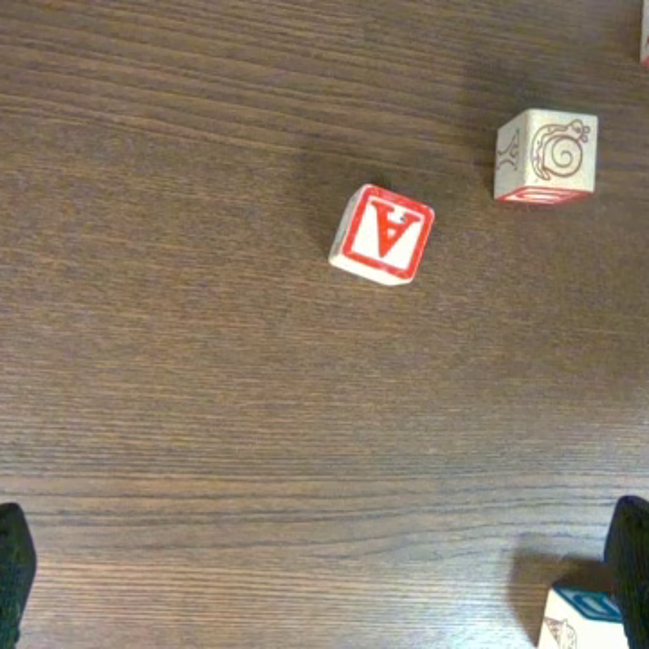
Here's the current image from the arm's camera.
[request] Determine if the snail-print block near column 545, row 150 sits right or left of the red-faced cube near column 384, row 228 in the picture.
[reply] Right
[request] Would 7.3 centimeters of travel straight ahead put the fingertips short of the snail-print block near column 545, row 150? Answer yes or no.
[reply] Yes
